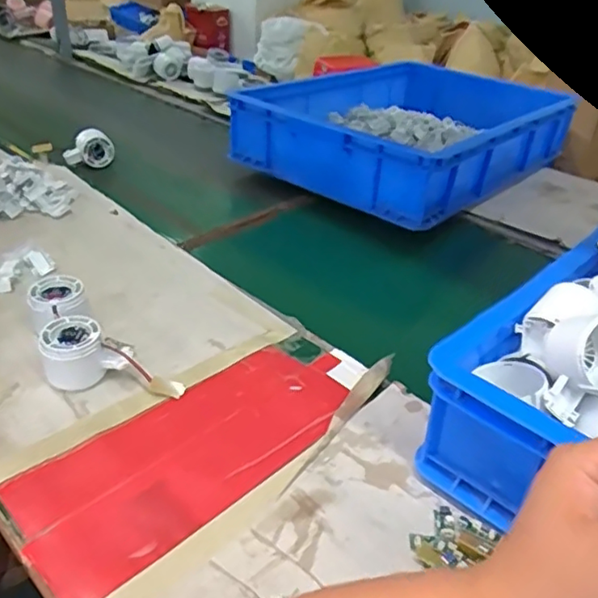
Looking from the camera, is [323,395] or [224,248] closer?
[323,395]

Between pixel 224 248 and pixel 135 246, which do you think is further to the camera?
pixel 224 248

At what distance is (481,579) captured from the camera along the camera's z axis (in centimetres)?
28.0

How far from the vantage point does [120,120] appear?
1370 millimetres

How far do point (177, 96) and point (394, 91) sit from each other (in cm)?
52.9

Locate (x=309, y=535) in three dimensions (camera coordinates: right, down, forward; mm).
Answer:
(8, 180, 451)

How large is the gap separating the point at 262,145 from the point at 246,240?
18.7 cm

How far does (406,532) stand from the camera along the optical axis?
45.2 centimetres

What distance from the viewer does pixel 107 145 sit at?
1.05 m

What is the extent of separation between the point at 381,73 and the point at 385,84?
0.088ft

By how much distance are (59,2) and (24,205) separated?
96.1 cm

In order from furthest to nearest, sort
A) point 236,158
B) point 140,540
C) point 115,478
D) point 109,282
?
point 236,158, point 109,282, point 115,478, point 140,540

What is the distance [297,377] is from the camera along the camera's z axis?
0.60m

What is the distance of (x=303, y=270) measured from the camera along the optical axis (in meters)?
0.94

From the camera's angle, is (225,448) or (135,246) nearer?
(225,448)

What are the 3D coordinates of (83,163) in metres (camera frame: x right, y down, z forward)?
(-0.380, -0.239, 1.044)

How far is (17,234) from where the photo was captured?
0.83m

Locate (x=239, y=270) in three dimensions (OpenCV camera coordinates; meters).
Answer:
(-0.090, -0.044, 0.900)

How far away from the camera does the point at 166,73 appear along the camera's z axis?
1513mm

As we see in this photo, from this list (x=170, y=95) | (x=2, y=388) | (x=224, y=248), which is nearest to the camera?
(x=2, y=388)

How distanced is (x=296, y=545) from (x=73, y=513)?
6.84 inches

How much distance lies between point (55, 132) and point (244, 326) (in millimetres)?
895

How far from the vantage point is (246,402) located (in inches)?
22.42
